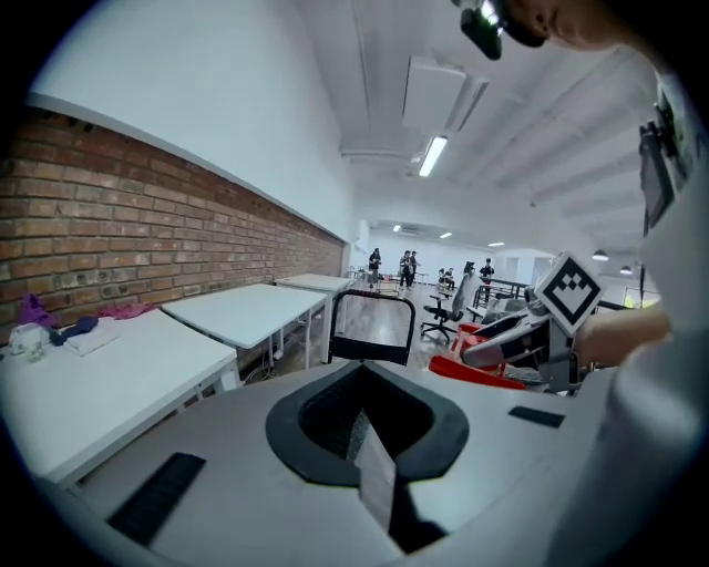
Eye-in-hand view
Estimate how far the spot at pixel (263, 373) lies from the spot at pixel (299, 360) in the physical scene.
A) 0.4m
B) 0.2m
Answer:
A) 0.4m
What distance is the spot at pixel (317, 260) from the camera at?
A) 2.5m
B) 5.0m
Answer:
A) 2.5m
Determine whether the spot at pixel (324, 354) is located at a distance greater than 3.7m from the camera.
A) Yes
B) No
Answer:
B) No
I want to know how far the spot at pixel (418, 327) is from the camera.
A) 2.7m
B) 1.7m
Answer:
A) 2.7m
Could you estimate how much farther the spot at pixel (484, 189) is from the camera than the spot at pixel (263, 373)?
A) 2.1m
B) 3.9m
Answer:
A) 2.1m
